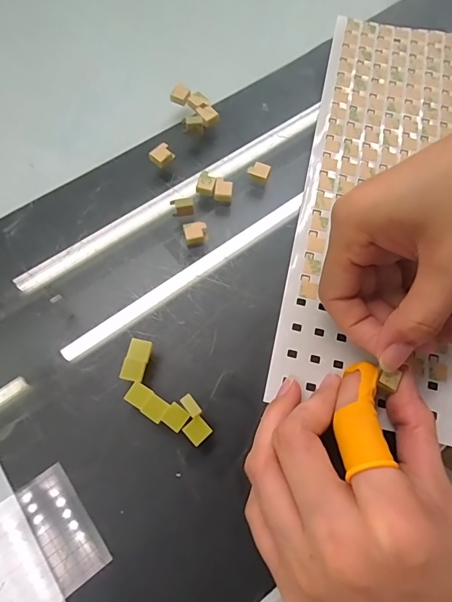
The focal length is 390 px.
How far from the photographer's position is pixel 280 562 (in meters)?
0.149

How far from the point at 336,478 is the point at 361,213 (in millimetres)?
106

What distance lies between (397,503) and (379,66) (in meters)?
0.278

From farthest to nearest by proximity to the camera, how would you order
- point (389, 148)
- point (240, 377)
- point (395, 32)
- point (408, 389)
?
1. point (395, 32)
2. point (389, 148)
3. point (240, 377)
4. point (408, 389)

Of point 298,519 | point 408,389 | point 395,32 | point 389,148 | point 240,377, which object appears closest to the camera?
point 298,519

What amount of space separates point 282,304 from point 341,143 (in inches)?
4.68

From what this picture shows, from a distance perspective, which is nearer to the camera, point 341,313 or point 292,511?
point 292,511

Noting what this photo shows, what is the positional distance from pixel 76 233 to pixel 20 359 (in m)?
0.320

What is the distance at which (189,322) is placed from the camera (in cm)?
20.5

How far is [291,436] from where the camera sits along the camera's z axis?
153 mm

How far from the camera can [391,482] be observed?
13.8 centimetres

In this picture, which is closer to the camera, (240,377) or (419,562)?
(419,562)

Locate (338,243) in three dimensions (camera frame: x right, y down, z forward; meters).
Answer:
(0.049, -0.025, 0.170)

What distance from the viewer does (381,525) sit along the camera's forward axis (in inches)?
5.03

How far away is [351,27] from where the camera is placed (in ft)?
0.937

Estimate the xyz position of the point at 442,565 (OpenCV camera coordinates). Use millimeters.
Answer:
(72, 88, 129)

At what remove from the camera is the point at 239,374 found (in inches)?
7.83

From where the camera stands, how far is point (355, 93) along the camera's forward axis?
0.868 ft

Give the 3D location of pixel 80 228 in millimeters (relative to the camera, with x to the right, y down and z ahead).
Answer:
(-357, -176, 949)

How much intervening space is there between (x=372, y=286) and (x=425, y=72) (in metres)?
0.185

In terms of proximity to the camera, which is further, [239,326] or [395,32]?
[395,32]

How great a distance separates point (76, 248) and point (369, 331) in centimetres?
86.9

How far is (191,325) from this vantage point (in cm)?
20.5
